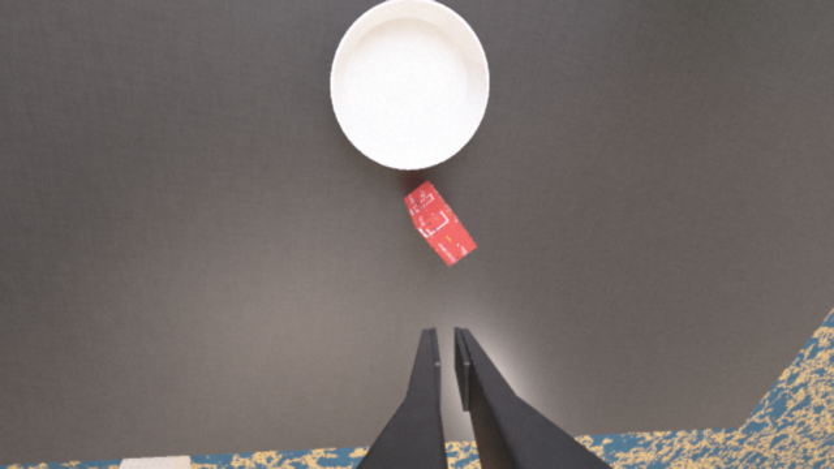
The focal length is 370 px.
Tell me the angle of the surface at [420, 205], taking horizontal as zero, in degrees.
90
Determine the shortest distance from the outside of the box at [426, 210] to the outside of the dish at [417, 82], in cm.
2.3
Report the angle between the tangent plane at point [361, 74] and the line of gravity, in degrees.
90
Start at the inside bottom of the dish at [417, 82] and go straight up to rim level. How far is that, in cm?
2.5
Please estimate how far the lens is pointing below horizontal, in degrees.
62
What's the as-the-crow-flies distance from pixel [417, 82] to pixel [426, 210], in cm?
10.6
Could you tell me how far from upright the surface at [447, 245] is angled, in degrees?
90
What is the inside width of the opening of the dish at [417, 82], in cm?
12.1
